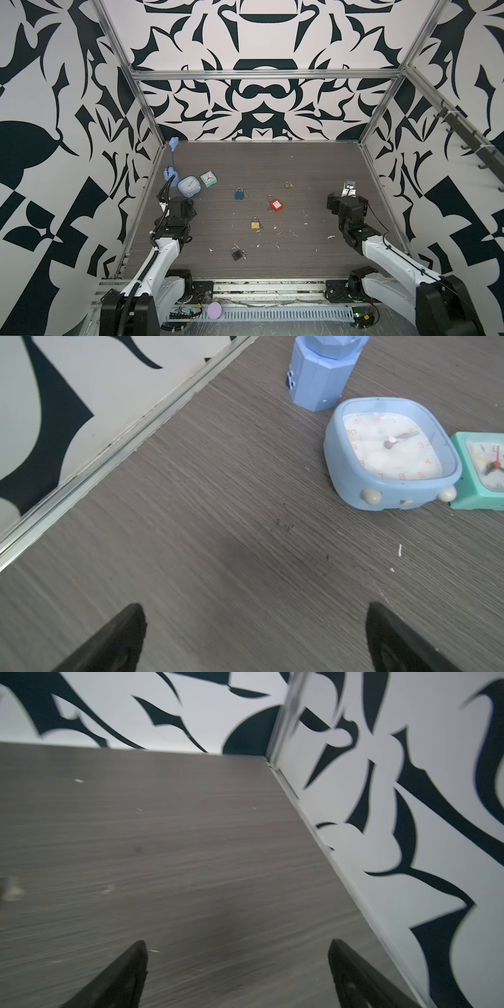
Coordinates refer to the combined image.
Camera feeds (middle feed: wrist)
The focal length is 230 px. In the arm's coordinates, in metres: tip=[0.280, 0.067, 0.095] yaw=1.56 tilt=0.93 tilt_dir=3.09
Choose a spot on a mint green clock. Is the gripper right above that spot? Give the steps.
Mint green clock: pixel (496, 470)
Where the gripper would land: (245, 615)
Gap right in the image ≈ 0.210 m
Gap up in the image ≈ 0.099 m
Image right, in the arm's axes = (cos(yaw), sin(yaw)) = (cos(1.56), sin(1.56)) = (0.011, 1.000)
Image up, in the arm's axes = (-sin(yaw), cos(yaw)) = (-1.000, 0.011)
Move = gap right × image right + gap up × image up = 0.210 × (0.011, 1.000) + 0.099 × (-1.000, 0.011) = (-0.097, 0.211) m
New position = tip + move = (0.280, 0.067) + (-0.097, 0.211) = (0.183, 0.278) m
Length of the move = √((-0.097)² + 0.211²) = 0.232 m
Lined up (within 0.02 m)? 0.232 ≥ 0.02, so no
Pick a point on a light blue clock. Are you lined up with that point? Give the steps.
Light blue clock: pixel (390, 452)
Where the gripper would land: (245, 615)
Gap right in the image ≈ 0.112 m
Gap up in the image ≈ 0.105 m
Image right, in the arm's axes = (cos(yaw), sin(yaw)) = (cos(1.56), sin(1.56)) = (0.011, 1.000)
Image up, in the arm's axes = (-sin(yaw), cos(yaw)) = (-1.000, 0.011)
Move = gap right × image right + gap up × image up = 0.112 × (0.011, 1.000) + 0.105 × (-1.000, 0.011) = (-0.104, 0.113) m
New position = tip + move = (0.280, 0.067) + (-0.104, 0.113) = (0.176, 0.180) m
Length of the move = √((-0.104)² + 0.113²) = 0.154 m
Lined up (within 0.02 m)? 0.154 ≥ 0.02, so no
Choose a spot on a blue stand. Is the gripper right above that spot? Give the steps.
Blue stand: pixel (324, 364)
Where the gripper would land: (245, 615)
Gap right in the image ≈ 0.065 m
Gap up in the image ≈ 0.179 m
Image right, in the arm's axes = (cos(yaw), sin(yaw)) = (cos(1.56), sin(1.56)) = (0.011, 1.000)
Image up, in the arm's axes = (-sin(yaw), cos(yaw)) = (-1.000, 0.011)
Move = gap right × image right + gap up × image up = 0.065 × (0.011, 1.000) + 0.179 × (-1.000, 0.011) = (-0.178, 0.067) m
New position = tip + move = (0.280, 0.067) + (-0.178, 0.067) = (0.102, 0.134) m
Length of the move = √((-0.178)² + 0.067²) = 0.190 m
Lined up (within 0.02 m)? 0.190 ≥ 0.02, so no
